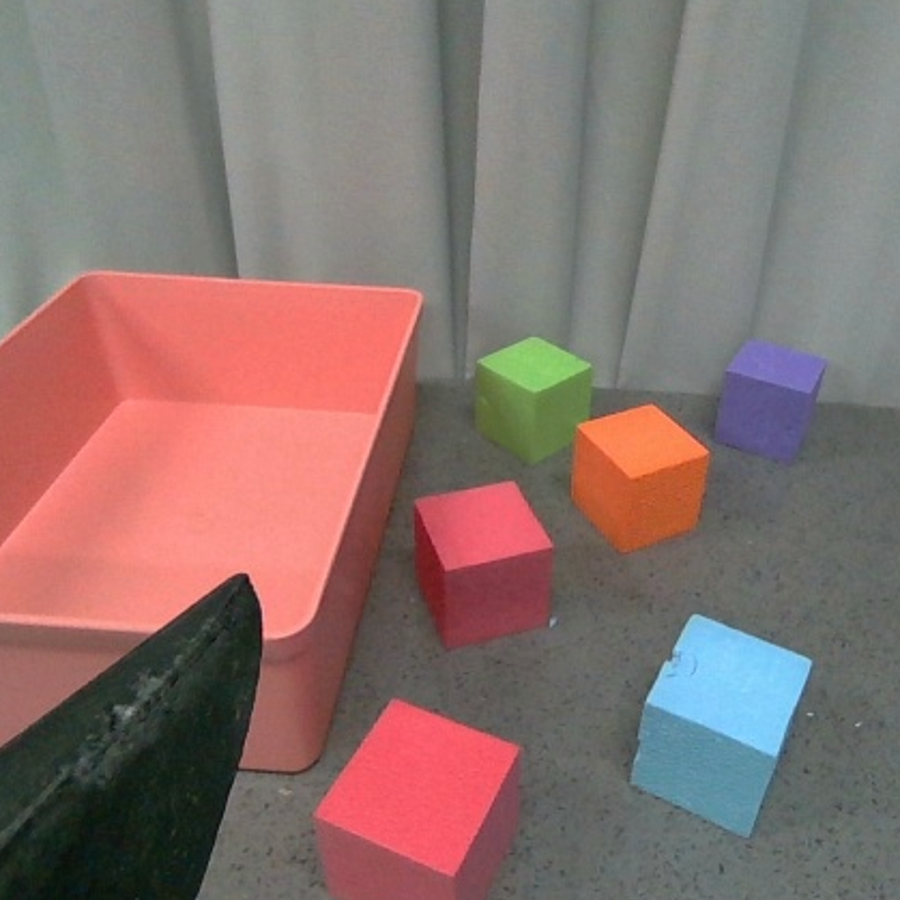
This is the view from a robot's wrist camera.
* **the orange cube at (x=636, y=462) aperture needed:** 9 cm
